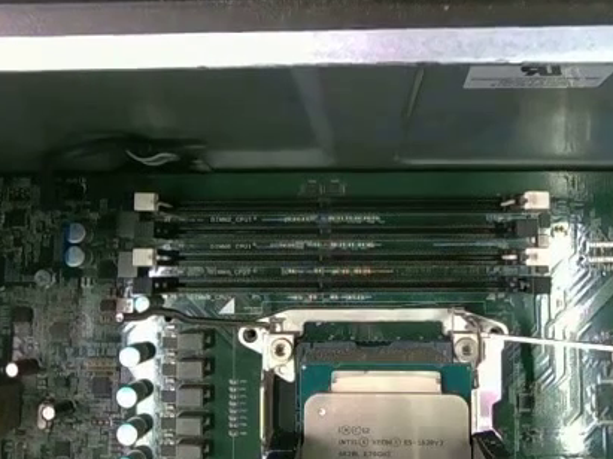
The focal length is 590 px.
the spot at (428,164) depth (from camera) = 224 millimeters.
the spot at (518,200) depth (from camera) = 212 millimeters.
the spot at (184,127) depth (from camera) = 183 millimeters.
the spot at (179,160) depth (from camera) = 227 millimeters.
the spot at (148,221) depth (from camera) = 219 millimeters.
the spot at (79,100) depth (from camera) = 152 millimeters.
